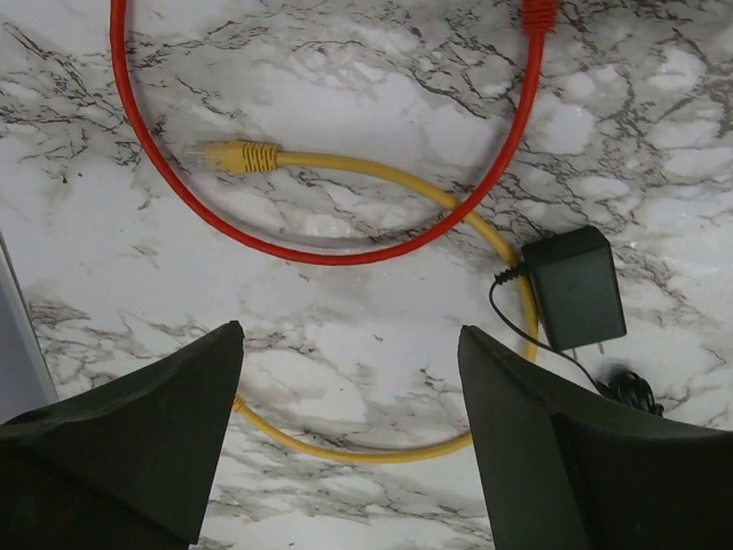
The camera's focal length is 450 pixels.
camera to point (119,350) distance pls around 0.282 m
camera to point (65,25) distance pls around 0.198 m
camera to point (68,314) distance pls around 0.274 m
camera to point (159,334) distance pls around 0.272 m
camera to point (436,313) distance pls around 0.242 m
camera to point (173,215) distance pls around 0.235 m
